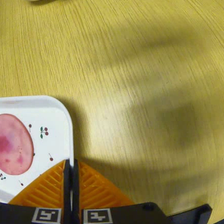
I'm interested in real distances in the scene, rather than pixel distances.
Going straight from the spot at <198, 53> to the spot at <121, 78> covers 8.9 cm.
The segment joining the wooden tabletop at <154, 62> and the spot at <196, 155> has a length of 11.2 cm.
The distance between the lens and the spot at <198, 53> is 14.3 cm.
The picture puts the white plate at <56, 117> at a depth of 16.0 cm.
In terms of distance to the camera, between the spot at <121, 78> and the spot at <44, 188> the larger belongs to the spot at <121, 78>.
The camera sees the wooden tabletop at <154, 62> at a depth of 15.1 cm.
From where the picture was taken, the spot at <79, 23> is about 16.9 cm away.
Measured point to point, the spot at <44, 188> and the white plate at <56, 117> are 8.5 cm apart.
